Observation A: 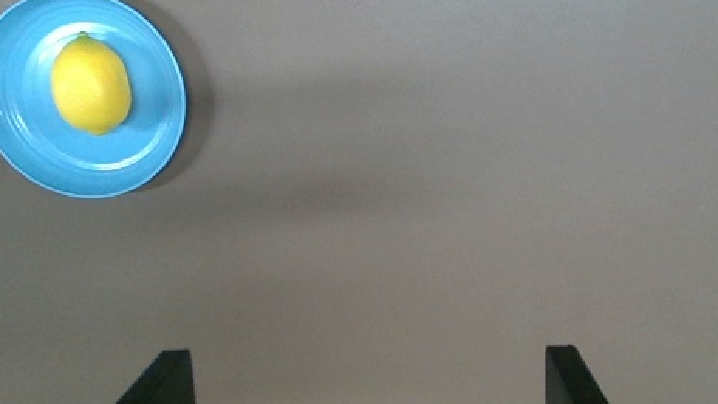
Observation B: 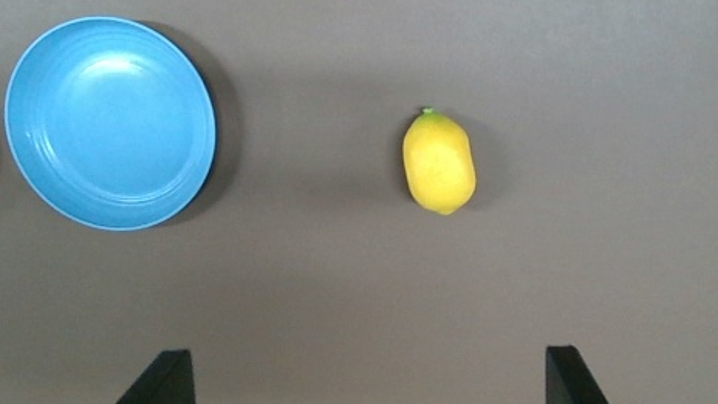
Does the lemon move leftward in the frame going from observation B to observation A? yes
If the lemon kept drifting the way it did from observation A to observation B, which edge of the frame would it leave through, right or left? right
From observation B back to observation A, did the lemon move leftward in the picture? yes
